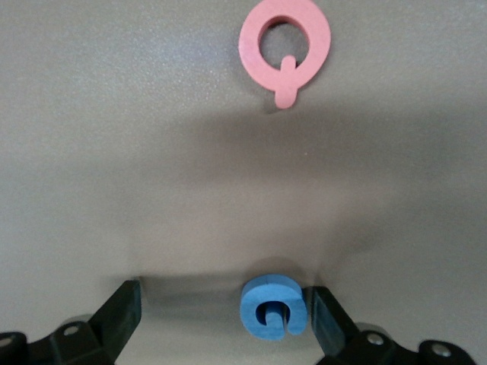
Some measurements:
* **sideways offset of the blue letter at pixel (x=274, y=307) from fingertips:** 2.4 cm right
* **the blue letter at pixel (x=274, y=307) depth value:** 13.9 cm
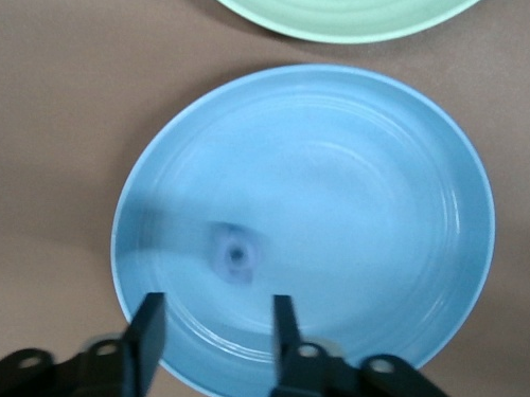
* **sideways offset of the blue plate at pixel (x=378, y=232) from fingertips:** 8.7 cm right
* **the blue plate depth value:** 23.2 cm
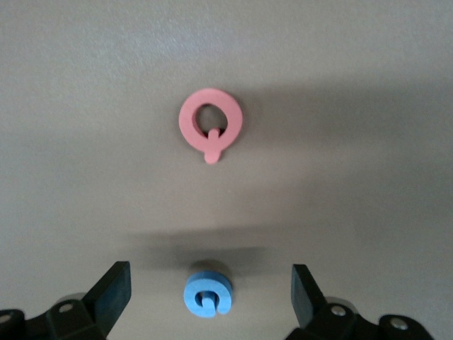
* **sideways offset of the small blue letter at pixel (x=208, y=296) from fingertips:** 0.3 cm left
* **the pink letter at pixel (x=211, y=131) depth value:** 14.5 cm
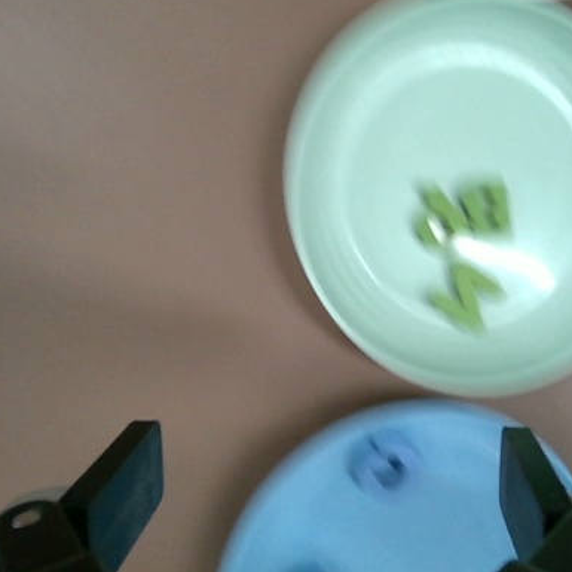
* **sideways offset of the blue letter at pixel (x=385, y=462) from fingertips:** 1.9 cm right
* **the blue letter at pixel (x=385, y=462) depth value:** 29.7 cm
